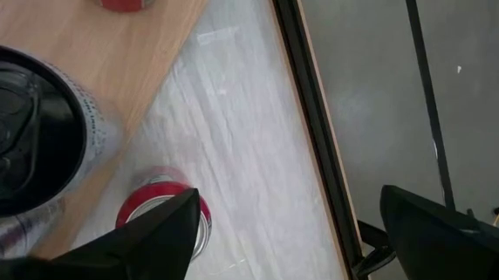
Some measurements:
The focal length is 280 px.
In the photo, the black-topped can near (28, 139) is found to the left of the gripper.
